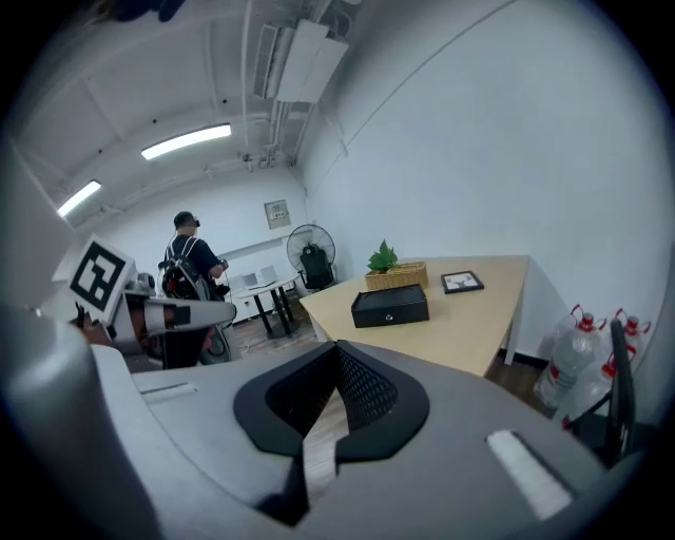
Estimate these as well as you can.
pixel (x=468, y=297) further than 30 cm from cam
Yes
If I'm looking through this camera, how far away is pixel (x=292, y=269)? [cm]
It's about 326.6 cm away.
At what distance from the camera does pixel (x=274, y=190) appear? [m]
3.041 m from the camera.
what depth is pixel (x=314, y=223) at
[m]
Looks like 3.257 m.
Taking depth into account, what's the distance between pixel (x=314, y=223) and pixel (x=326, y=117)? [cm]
About 197.8 cm.
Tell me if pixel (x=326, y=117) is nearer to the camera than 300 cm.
Yes
